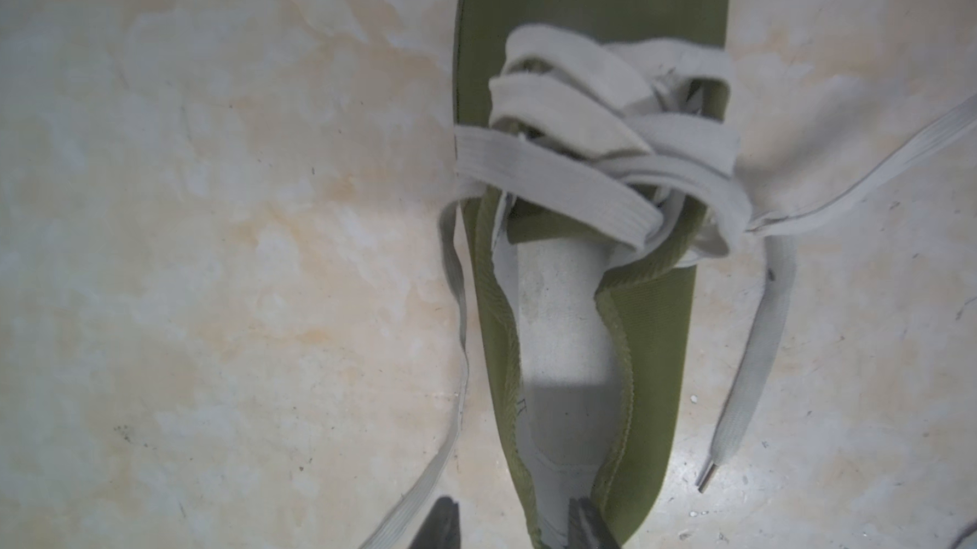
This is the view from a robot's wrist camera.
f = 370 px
Prompt: From the jaws, how far left or right is the green canvas shoe @ (602, 196)? No need to be exact. Reply in plain English.
Response: Close to 24 mm to the right.

Prompt: From the fingertips, how far forward (along the gripper axis) is the green canvas shoe @ (602, 196)? No need to be exact. Reply in plain English.
Response: Looks like 26 mm.

